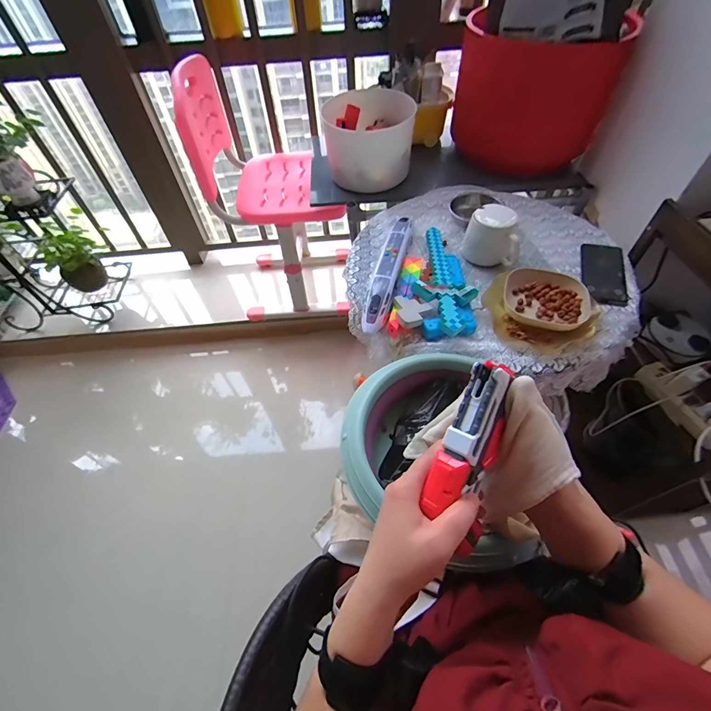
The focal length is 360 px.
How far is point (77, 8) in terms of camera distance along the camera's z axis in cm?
93.4

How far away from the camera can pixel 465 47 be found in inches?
35.19

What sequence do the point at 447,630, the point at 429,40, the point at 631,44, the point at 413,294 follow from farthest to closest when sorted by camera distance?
the point at 429,40, the point at 631,44, the point at 413,294, the point at 447,630

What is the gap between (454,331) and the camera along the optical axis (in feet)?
1.961

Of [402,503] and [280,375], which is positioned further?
[280,375]

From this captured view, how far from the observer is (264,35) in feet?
3.417

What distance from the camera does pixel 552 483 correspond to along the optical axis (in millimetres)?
302

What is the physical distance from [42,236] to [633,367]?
186.9 cm

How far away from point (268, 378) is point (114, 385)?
3.127 ft

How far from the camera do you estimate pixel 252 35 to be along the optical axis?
101.2 cm

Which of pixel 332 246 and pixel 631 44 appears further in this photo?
pixel 332 246

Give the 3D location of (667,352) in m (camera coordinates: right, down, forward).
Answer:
(0.679, -0.007, 0.791)

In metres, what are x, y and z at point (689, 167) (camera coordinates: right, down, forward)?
(0.613, -0.345, 0.667)

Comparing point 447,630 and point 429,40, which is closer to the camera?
point 447,630

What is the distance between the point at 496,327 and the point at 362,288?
0.879 feet

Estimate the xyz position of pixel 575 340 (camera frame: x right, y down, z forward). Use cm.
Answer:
(36.5, -2.5, 60.4)

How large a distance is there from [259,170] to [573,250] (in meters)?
0.948

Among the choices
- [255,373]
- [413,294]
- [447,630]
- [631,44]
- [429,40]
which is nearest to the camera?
[447,630]

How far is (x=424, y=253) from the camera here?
2.596 ft

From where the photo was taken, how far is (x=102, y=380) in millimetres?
2232

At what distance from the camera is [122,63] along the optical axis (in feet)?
3.416

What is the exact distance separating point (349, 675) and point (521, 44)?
1.111m

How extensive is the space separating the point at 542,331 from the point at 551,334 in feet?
0.051
